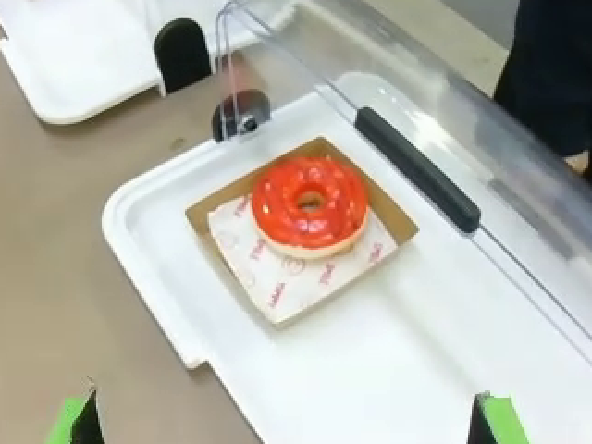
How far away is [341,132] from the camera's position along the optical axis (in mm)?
606

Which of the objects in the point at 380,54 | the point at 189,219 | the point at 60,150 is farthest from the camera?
the point at 60,150

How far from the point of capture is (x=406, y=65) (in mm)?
413

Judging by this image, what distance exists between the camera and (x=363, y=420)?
1.492ft

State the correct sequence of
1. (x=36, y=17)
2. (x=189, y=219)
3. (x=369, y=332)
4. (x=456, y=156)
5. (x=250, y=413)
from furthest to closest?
(x=36, y=17) → (x=189, y=219) → (x=369, y=332) → (x=250, y=413) → (x=456, y=156)

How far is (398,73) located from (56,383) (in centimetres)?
33.8

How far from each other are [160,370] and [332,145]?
0.777ft

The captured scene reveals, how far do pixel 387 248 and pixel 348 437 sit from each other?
15.2cm

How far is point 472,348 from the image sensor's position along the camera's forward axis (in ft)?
1.59

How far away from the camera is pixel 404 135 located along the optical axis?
1.149 ft

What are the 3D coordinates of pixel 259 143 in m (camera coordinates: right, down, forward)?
(-0.032, -0.070, 0.590)

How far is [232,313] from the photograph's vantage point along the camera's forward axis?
1.663 ft

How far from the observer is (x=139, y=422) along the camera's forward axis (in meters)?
0.47

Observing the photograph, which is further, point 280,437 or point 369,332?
point 369,332

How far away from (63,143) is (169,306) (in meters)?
0.24

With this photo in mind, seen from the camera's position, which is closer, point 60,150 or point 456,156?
point 456,156

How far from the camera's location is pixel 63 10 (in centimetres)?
75.4

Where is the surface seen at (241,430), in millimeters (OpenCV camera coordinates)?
(-38, 148, 462)

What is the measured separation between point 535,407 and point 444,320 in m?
0.10

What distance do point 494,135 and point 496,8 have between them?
80.47 inches

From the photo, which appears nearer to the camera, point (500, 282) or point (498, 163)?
point (498, 163)

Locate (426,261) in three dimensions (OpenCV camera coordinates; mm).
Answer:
(104, 32, 530)

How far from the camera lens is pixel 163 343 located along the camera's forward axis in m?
0.50
